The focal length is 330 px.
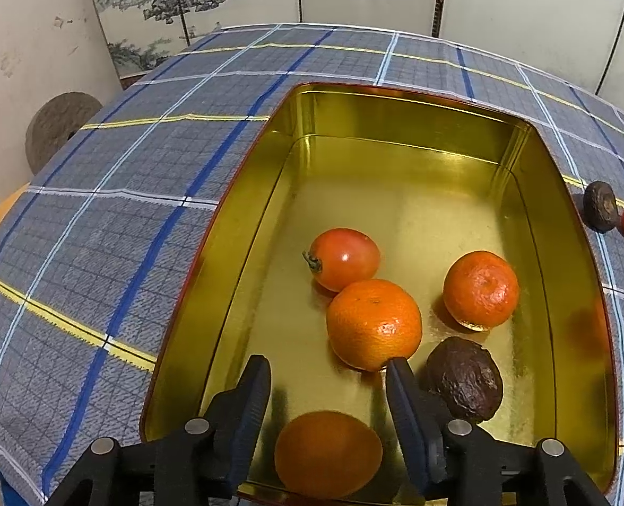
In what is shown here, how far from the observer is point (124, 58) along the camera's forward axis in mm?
1184

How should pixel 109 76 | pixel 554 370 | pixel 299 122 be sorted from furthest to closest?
pixel 109 76
pixel 299 122
pixel 554 370

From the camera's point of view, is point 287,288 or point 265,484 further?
point 287,288

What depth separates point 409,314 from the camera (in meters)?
0.124

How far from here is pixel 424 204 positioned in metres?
0.201

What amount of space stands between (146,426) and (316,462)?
0.189 feet

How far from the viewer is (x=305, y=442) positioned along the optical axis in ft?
0.315

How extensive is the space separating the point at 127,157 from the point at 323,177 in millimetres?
190

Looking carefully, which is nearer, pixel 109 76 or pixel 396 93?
pixel 396 93

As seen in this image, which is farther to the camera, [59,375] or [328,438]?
[59,375]

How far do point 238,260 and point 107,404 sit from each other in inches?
4.21

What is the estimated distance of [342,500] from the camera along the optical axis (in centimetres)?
10.4

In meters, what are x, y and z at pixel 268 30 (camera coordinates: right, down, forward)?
(-0.079, -0.390, 0.471)

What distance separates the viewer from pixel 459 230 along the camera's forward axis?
0.188 meters

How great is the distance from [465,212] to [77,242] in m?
0.279

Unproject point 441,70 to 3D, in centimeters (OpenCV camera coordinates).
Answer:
(16.1, -23.7, 34.5)

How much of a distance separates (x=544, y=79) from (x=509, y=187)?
363mm

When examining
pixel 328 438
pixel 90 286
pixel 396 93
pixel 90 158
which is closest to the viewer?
pixel 328 438

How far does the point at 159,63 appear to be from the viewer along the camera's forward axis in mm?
1188

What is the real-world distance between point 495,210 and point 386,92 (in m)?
0.111

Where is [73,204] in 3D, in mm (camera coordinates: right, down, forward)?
(-212, -48, 231)

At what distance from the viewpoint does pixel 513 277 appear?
134mm

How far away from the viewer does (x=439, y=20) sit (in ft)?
2.096
